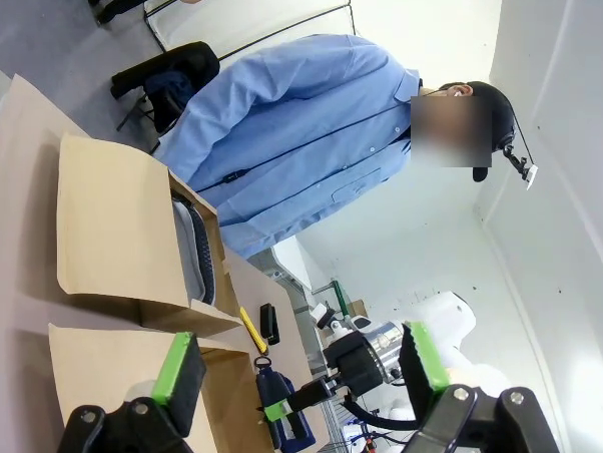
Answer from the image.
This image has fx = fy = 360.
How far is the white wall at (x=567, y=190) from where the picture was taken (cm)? 234
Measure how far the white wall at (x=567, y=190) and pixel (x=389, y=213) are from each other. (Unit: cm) 196
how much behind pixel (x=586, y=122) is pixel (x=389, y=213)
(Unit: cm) 200
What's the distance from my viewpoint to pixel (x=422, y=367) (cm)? 10
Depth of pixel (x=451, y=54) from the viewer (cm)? 285
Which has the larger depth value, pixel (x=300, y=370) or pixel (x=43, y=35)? pixel (x=43, y=35)
